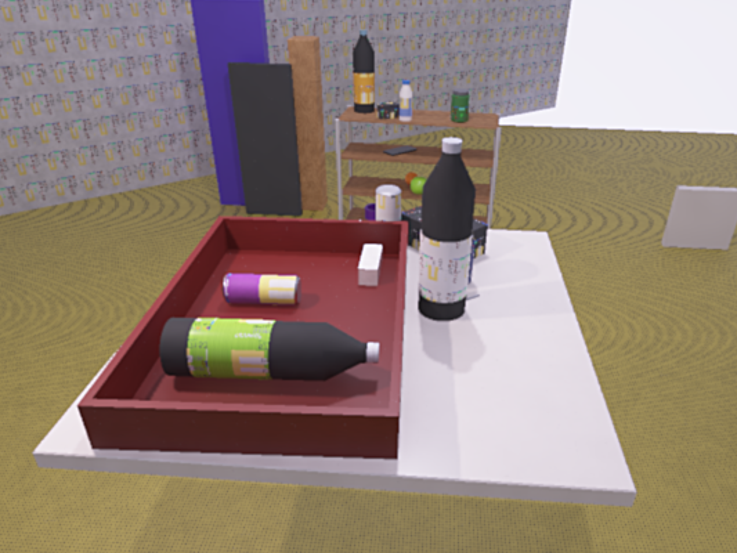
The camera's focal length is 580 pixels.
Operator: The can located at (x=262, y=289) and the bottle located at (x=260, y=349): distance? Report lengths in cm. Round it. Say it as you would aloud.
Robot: Twenty-three centimetres.
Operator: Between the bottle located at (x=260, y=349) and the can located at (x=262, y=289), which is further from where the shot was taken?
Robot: The can.
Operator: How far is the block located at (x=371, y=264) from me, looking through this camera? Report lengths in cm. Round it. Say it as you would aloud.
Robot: One hundred fourteen centimetres.
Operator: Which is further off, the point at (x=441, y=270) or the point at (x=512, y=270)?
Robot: The point at (x=512, y=270).
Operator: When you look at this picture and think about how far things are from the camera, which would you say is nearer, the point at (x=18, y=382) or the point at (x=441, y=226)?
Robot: The point at (x=441, y=226).
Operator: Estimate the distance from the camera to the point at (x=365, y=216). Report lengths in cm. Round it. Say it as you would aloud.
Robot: Two hundred sixty-seven centimetres.
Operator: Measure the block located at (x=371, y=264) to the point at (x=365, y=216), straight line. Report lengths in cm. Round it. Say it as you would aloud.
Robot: One hundred fifty-five centimetres.
